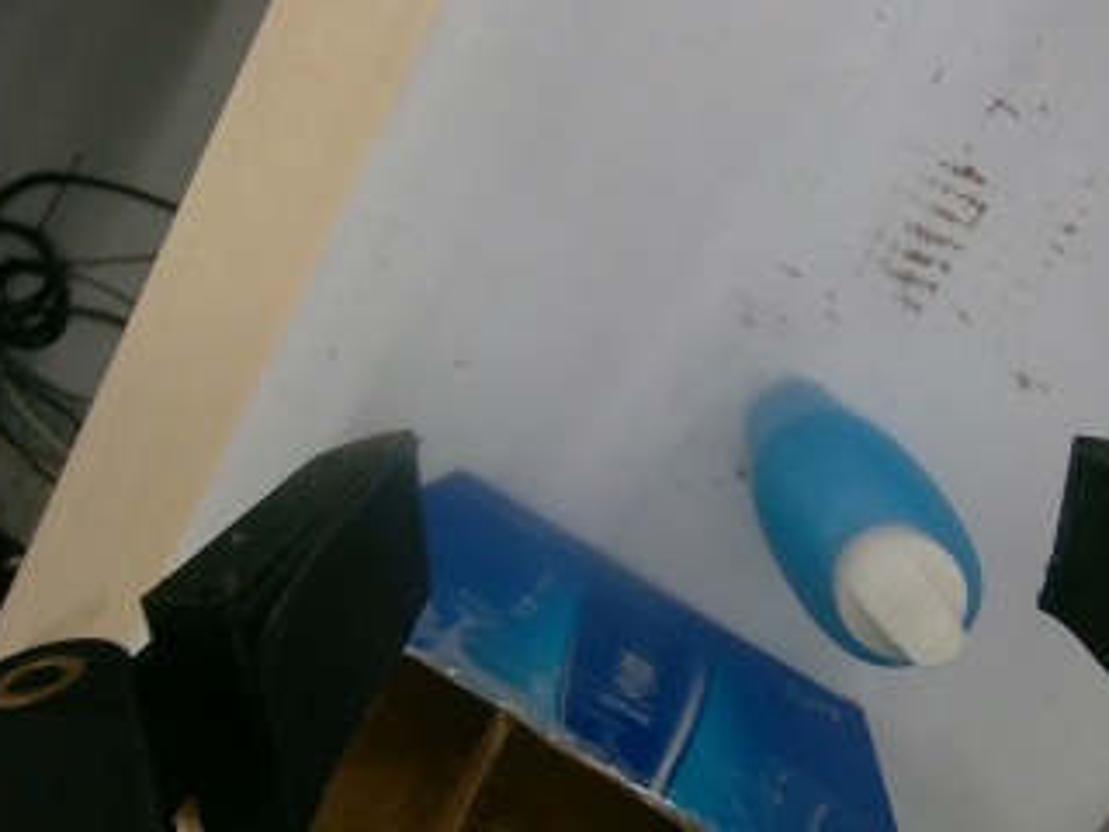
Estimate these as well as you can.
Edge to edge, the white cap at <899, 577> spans 3 cm.
